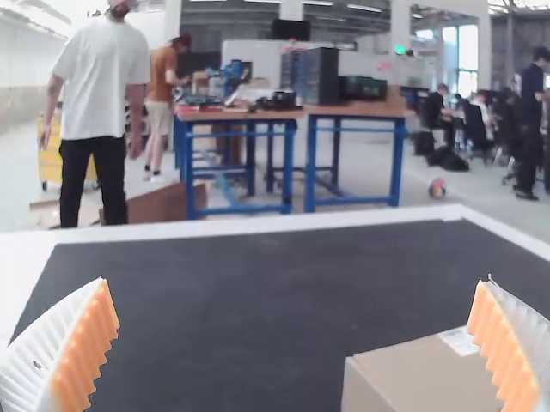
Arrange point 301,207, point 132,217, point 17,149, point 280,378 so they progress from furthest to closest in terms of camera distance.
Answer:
point 17,149 → point 301,207 → point 132,217 → point 280,378

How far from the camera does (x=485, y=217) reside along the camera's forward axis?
119.7cm

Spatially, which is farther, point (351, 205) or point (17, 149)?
point (17, 149)

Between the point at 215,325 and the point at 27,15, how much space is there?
8696 millimetres

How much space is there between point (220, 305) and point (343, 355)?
8.49 inches

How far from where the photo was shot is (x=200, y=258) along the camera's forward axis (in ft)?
2.860

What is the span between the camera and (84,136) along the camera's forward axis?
2449mm

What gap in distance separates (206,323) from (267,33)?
8045mm

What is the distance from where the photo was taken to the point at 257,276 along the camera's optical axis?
2.613 feet

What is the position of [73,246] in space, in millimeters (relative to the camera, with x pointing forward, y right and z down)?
(900, -470, 68)

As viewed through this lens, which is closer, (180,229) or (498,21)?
(180,229)

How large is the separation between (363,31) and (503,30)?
8.840ft

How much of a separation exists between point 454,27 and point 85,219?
7.127 meters

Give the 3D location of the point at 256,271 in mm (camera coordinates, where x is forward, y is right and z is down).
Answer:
(818, -69, 99)

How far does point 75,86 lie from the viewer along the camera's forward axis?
2.360 m

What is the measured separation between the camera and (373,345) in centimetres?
58.4

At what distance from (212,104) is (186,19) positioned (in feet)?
17.962

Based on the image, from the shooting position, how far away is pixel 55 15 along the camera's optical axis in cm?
713.6

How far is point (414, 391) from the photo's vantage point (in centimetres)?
34.5

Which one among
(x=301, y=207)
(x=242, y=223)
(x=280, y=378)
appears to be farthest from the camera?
(x=301, y=207)

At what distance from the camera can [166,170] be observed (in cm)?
543.2

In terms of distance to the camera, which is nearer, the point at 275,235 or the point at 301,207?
the point at 275,235

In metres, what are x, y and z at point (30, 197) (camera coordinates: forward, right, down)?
(4.301, -2.827, -0.179)
